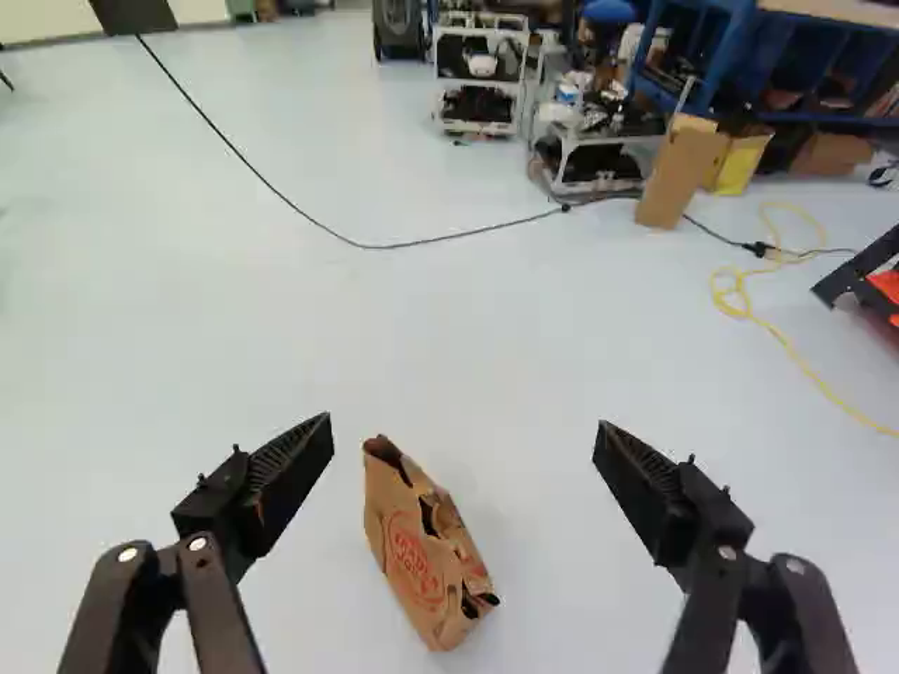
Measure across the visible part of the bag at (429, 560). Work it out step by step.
Actual size ≈ 39.6 cm
Edges: (369, 440), (465, 633)
Size in the image = √((465 − 369)² + (633 − 440)²) = 216 px
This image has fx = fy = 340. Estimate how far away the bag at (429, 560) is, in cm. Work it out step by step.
Distance = focal length × actual size ÷ size in the image = 340 × 39.6 ÷ 216 = 62.3 cm
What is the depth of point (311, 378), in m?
1.11
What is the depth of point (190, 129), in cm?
230.3
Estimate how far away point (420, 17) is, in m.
3.01
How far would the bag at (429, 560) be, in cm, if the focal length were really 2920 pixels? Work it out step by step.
Distance = focal length × actual size ÷ size in the image = 2920 × 39.6 ÷ 216 = 535.3 cm
